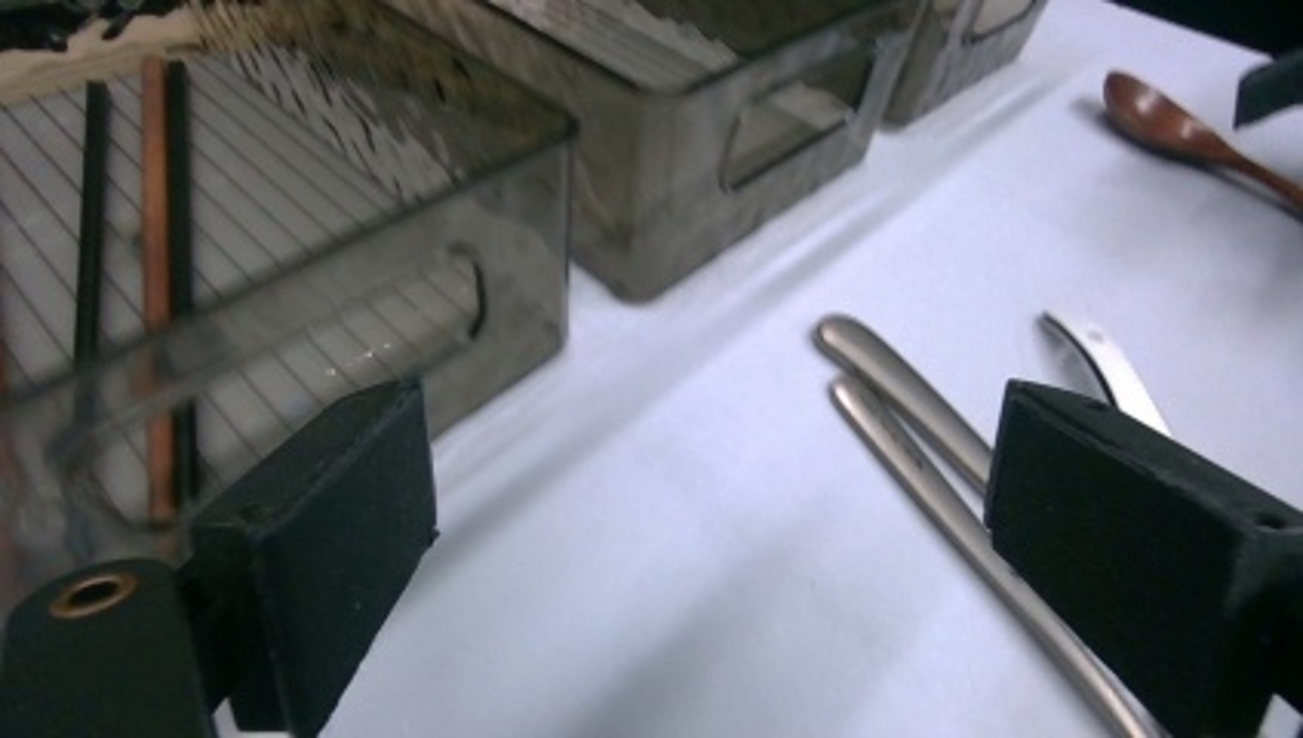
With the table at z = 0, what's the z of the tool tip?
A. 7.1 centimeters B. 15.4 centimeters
A. 7.1 centimeters
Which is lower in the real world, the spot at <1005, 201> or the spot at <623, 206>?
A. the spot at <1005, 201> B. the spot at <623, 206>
A. the spot at <1005, 201>
